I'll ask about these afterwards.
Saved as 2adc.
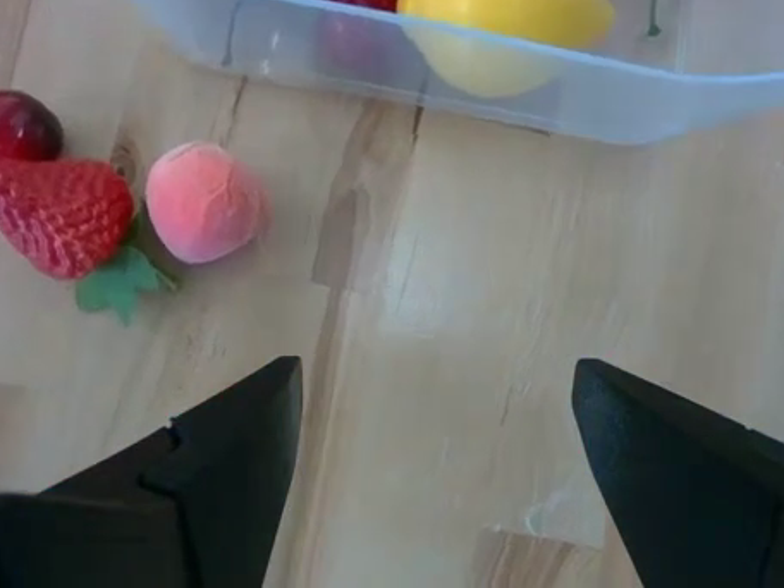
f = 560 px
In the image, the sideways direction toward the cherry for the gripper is left.
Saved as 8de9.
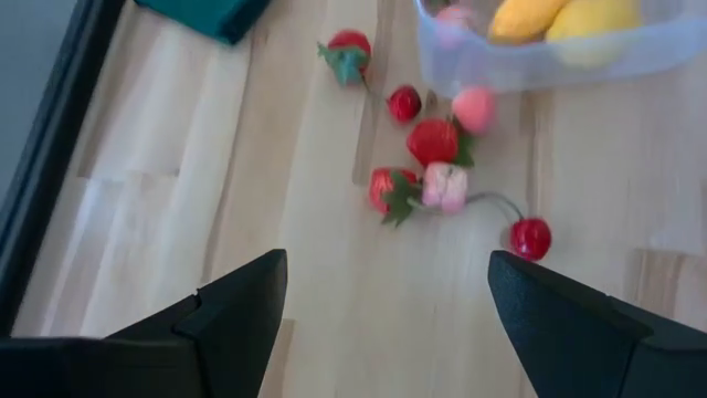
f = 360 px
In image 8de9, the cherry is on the right.
